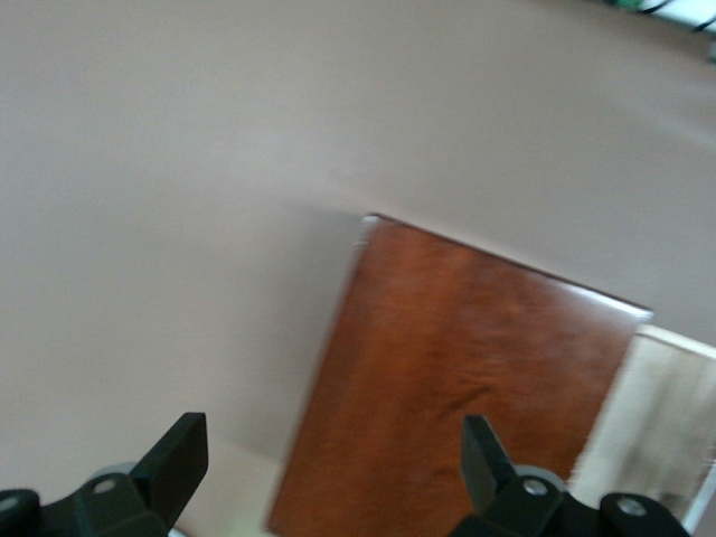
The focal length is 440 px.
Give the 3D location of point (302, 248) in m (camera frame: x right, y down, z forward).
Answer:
(-0.086, -0.036, 0.636)

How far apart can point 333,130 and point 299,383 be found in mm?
374

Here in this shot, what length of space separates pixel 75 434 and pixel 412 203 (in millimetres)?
673

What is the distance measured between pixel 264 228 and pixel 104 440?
0.449 m

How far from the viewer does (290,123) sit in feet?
2.052

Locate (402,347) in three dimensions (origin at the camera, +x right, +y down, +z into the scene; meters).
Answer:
(0.038, 0.069, 0.406)

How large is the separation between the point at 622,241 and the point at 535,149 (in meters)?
0.166

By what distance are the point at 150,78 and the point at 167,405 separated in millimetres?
509

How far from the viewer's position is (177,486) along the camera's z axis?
0.131 metres

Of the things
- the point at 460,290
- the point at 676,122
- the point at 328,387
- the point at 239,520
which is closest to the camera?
the point at 460,290

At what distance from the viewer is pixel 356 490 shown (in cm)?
42.4

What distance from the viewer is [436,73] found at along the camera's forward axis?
23.17 inches

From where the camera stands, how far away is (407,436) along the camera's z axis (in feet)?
1.350

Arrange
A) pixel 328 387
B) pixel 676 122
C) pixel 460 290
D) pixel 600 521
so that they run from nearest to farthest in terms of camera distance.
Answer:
pixel 600 521 → pixel 460 290 → pixel 328 387 → pixel 676 122

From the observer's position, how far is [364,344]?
0.412m

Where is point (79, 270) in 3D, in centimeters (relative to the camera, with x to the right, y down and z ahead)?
(-45.7, -0.5, 69.7)

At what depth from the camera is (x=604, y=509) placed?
0.312 feet

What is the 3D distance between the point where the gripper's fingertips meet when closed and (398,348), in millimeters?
247

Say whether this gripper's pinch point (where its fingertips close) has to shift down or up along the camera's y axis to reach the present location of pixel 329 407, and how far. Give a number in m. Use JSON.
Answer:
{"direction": "down", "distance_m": 0.069}

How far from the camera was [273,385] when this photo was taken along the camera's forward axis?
25.87 inches

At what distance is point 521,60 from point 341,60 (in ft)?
0.800

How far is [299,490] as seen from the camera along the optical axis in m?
0.433

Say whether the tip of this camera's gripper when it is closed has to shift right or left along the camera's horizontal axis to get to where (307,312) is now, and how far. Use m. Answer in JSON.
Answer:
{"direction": "left", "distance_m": 0.070}

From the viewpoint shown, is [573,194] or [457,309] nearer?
[457,309]

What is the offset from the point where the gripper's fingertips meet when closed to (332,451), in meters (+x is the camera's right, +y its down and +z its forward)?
(-0.018, 0.113, 0.260)

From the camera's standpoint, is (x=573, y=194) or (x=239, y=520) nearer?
(x=573, y=194)

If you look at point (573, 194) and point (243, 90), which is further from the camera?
point (243, 90)
